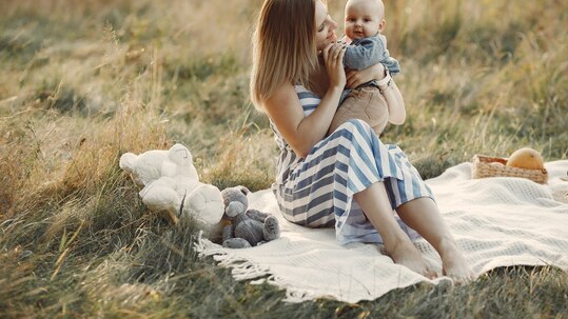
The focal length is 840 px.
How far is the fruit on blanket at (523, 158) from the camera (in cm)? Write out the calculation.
Edge pixels: (506, 161), (544, 164)
Physical size ≈ 20.6 cm
Size in the image = √((544 - 506)² + (164 - 161)²) = 38 px
Depth = focal length · physical size / size in the image = 840 · 20.6 / 38 = 455.4 cm
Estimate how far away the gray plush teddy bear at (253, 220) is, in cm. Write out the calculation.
Edge pixels: (242, 186), (242, 248)
Physical size ≈ 25.4 cm
Size in the image = 248 - 186 = 62 px
Depth = focal length · physical size / size in the image = 840 · 25.4 / 62 = 344.1 cm
